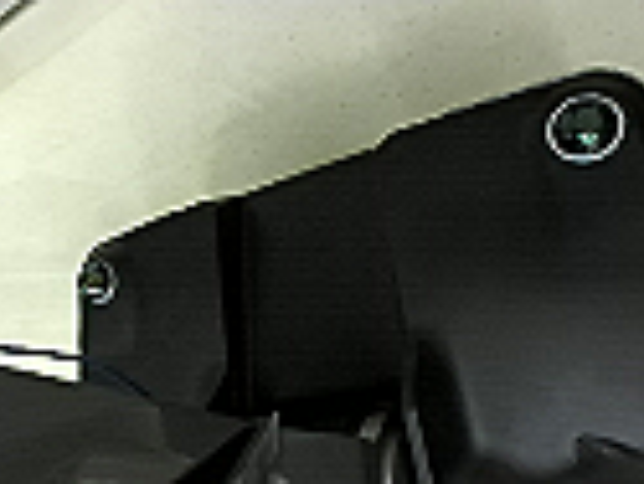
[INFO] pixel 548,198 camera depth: 35.6 cm.
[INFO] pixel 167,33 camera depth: 95.6 cm.
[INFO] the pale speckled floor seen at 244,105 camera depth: 85.9 cm.
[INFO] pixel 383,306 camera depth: 42.9 cm.
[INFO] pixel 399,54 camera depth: 73.7 cm.
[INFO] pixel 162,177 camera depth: 93.7 cm.
